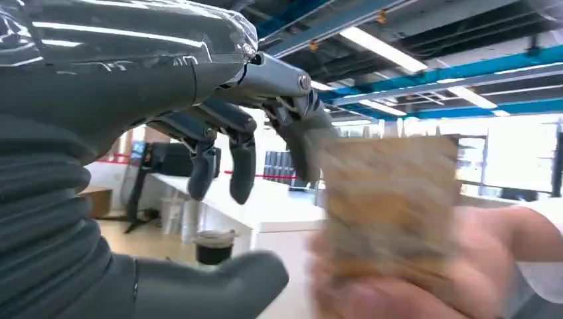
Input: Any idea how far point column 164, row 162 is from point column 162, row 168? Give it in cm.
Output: Straight line: 2.4 cm.
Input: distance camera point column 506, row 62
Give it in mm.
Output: Roughly 3434 mm.
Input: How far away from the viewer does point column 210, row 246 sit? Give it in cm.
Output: The depth is 63.8 cm.
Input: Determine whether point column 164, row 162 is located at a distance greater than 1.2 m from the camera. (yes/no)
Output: No
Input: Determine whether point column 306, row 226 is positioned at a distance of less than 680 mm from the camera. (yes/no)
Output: Yes
